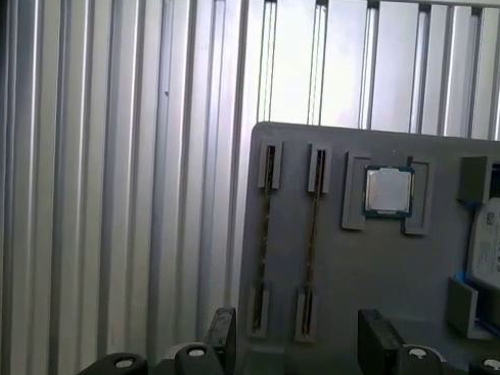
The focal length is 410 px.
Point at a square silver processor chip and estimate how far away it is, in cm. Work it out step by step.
Pixel: (389, 184)
Endpoints: (387, 215), (390, 166)
Span in the image = √((390 - 387)² + (215 - 166)²) = 49 px
Physical span ≈ 3.6 cm
Depth = focal length × physical span / span in the image = 410 × 3.6 / 49 = 30.1 cm
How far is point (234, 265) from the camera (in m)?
0.318
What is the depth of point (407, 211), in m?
0.295
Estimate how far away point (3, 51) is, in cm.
31.4
